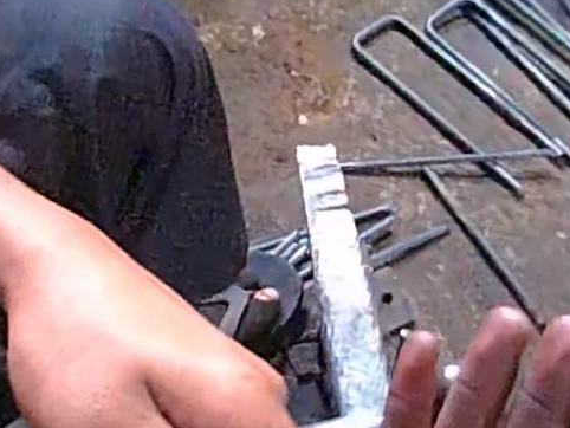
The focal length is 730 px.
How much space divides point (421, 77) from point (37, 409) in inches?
39.85

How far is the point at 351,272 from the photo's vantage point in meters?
0.57

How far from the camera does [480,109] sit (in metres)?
1.12

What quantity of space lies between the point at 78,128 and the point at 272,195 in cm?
67.1

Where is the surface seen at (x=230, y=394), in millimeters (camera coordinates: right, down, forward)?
(-17, 55, 221)

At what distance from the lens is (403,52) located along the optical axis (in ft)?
3.82

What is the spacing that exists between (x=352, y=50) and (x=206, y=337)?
988 millimetres

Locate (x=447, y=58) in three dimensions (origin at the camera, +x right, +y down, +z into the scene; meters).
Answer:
(0.261, -0.249, 1.169)

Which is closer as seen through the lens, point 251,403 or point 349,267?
point 251,403

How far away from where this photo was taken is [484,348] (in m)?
0.20

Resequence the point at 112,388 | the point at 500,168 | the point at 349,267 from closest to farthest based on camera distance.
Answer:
the point at 112,388, the point at 349,267, the point at 500,168

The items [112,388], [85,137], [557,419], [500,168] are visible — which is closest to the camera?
[557,419]

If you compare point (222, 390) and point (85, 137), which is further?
point (85, 137)

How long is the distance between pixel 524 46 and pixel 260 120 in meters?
0.46

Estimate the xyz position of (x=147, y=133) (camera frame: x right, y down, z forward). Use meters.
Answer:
(-0.068, -0.040, 0.366)

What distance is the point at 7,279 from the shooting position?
245 mm

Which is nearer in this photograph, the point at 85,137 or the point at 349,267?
the point at 85,137

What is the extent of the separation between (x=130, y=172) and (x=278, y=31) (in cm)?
87.5

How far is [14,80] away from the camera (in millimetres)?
346

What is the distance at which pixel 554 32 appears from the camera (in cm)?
120.1

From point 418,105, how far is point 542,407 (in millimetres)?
961

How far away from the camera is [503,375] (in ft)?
0.67

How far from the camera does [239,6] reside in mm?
1217
